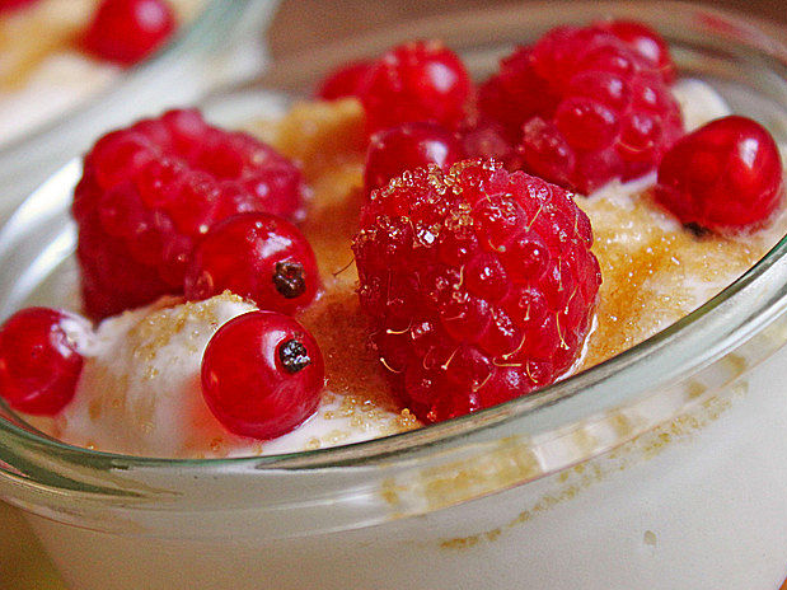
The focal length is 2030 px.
**the raspberry at (474, 285), width
A. 6 centimeters B. 2 centimeters C. 3 centimeters**
B.

**What's the z-distance of the raspberry at (474, 285) from the camera?
A. 16 centimeters B. 2 centimeters C. 3 centimeters D. 7 centimeters**
A.

**distance camera the red currant berry at (722, 176)
A. 31 centimeters B. 58 centimeters C. 17 centimeters**
C.

**Give your best guess for how wide the red currant berry at (722, 176) is. A rough figure will do.**
1 centimeter

